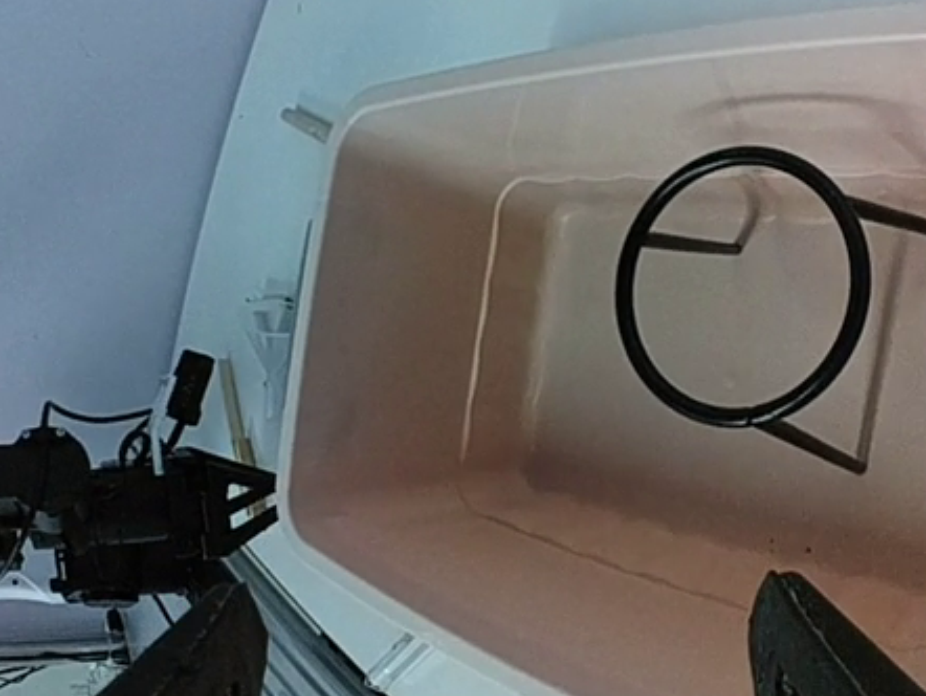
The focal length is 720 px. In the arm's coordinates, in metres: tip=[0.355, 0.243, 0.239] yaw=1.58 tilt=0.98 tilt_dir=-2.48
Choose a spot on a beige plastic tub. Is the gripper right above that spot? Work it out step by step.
Beige plastic tub: pixel (487, 468)
Spot straight below the gripper: (884, 483)
Gap right in the picture ≈ -0.210 m
Gap up in the picture ≈ 0.015 m
Picture right, in the arm's axes = (cos(yaw), sin(yaw)) = (cos(1.58), sin(1.58)) = (-0.009, 1.000)
Picture up, in the arm's axes = (-sin(yaw), cos(yaw)) = (-1.000, -0.009)
Move = gap right × picture right + gap up × picture up = -0.210 × (-0.009, 1.000) + 0.015 × (-1.000, -0.009) = (-0.013, -0.210) m
Goal = tip + move = (0.355, 0.243) + (-0.013, -0.210) = (0.342, 0.033) m
Distance to move = √((-0.013)² + (-0.210)²) = 0.210 m
Lined up (within 0.02 m)? 0.210 ≥ 0.02, so no
